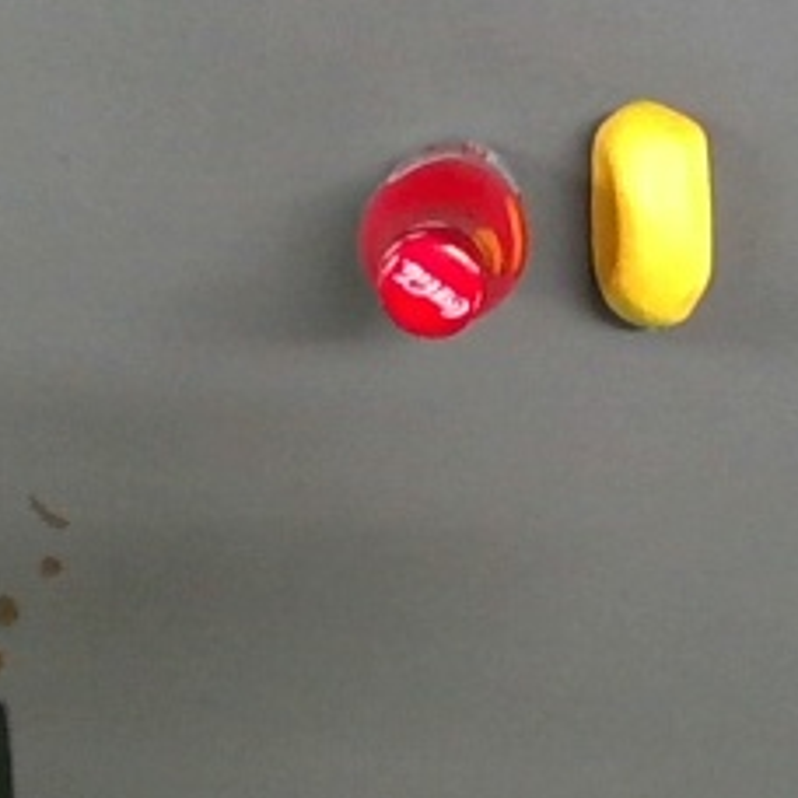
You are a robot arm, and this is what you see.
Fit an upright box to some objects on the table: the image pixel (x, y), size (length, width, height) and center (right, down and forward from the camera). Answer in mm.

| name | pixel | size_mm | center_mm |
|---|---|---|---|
| red bottle | [446, 232] | [44, 42, 183] | [17, -60, 428] |

